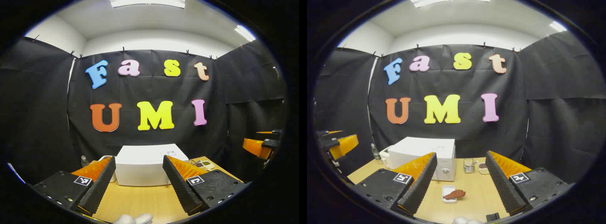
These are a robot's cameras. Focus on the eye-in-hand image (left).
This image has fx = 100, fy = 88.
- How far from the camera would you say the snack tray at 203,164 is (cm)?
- 61.6 cm
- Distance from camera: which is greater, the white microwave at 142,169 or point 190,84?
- Point 190,84
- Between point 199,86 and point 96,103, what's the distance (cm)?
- 106.3 cm
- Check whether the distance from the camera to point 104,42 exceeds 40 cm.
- Yes
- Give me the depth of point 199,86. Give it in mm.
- 932 mm
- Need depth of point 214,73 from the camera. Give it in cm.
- 89.6 cm
